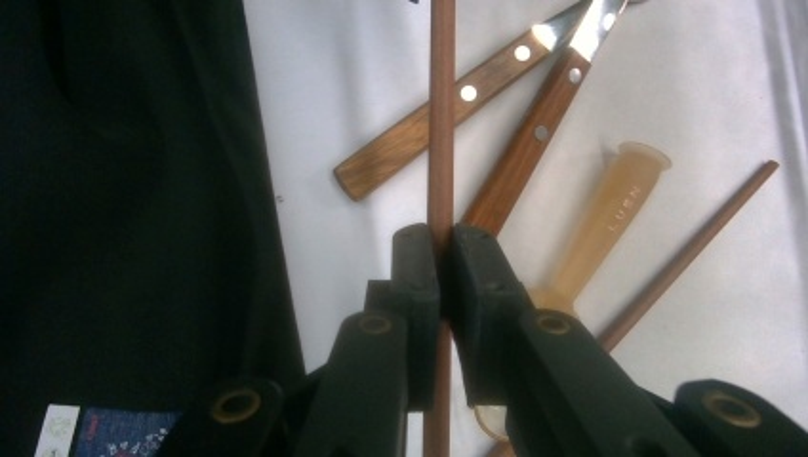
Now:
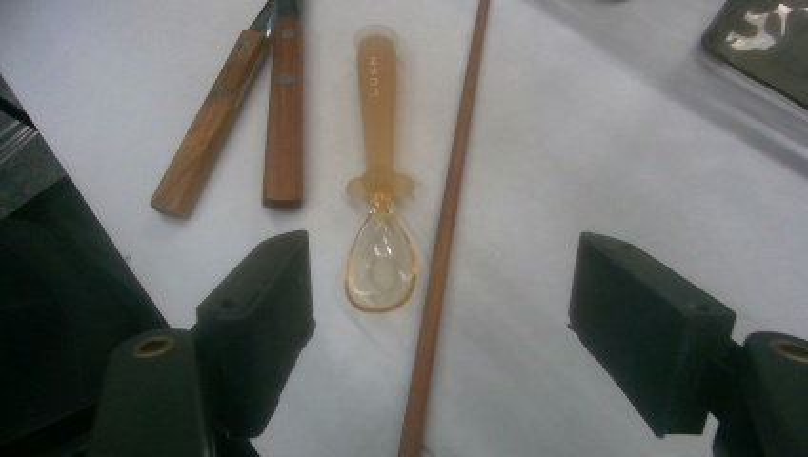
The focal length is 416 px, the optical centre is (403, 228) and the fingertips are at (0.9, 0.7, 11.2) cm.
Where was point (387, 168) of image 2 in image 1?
[568, 299]
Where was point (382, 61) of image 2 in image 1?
[639, 197]
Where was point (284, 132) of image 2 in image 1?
[505, 194]
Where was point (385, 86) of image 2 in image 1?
[623, 224]
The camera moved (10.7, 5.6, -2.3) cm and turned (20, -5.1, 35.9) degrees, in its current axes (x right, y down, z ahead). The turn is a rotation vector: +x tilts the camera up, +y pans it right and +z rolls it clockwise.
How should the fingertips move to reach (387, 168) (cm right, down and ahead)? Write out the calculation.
In image 1: (568, 299)
Lens distortion: small
Corrected for the turn = (568, 299) rotated by (-20, 5.1, -35.9) degrees = (685, 316)
Disparity in x = 685 - 387 = 298 px
Pixels from centre = 685 - 403 = 282 px
Depth = (focal length * move right - pixels from centre * move ahead) / disparity = (416 * 10.7 - 282 * (-2.3)) / 298 = (4451.2 - (-648.6)) / 298 = 5099.8 / 298 = 17.1 cm
Right of the camera = (x - centre x) * depth / focal length = (387 - 403) * 17.1 / 416 = -0.7 cm
Down from the camera = (y - centre y) * depth / focal length = (168 - 228) * 17.1 / 416 = -2.5 cm
From the fingertips = (right, down, depth) - fingertips = (-0.7, -2.5, 17.1) - (0.9, 0.7, 11.2) = (-1.6, -3.2, 5.9) cm
Between the fingers? no
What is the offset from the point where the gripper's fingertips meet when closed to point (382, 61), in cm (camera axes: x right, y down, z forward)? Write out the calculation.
In image 1: (639, 197)
Lens distortion: small
Corrected for the turn = (639, 197) rotated by (-20, 5.1, -35.9) degrees = (660, 187)
Disparity in x = 660 - 382 = 278 px
Pixels from centre = 660 - 403 = 257 px
Depth = (focal length * move right - pixels from centre * move ahead) / disparity = (416 * 10.7 - 257 * (-2.3)) / 278 = (4451.2 - (-591.1)) / 278 = 5042.3 / 278 = 18.1 cm
Right of the camera = (x - centre x) * depth / focal length = (382 - 403) * 18.1 / 416 = -0.9 cm
Down from the camera = (y - centre y) * depth / focal length = (61 - 228) * 18.1 / 416 = -7.3 cm
From the fingertips = (right, down, depth) - fingertips = (-0.9, -7.3, 18.1) - (0.9, 0.7, 11.2) = (-1.8, -8.0, 6.9) cm
Between the fingers? no
